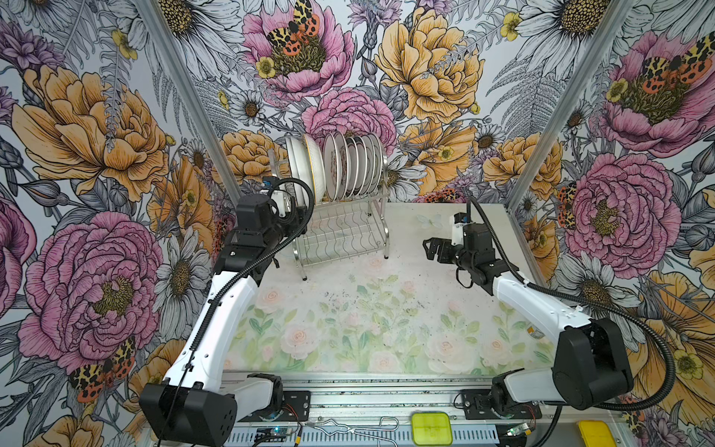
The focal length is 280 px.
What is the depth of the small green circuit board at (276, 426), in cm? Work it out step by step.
Edges: (261, 426), (291, 426)
Actual size ~ 7.9 cm
Size in the image = 291 - 261 = 30 px
Distance from the camera = focal length * actual size / size in the image = 280 * 7.9 / 30 = 73.7 cm
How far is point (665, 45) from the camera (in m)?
0.634
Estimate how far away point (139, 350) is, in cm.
70.6
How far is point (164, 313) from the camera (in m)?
0.797
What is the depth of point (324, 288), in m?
0.983
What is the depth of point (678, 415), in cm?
61.2
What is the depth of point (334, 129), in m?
1.006
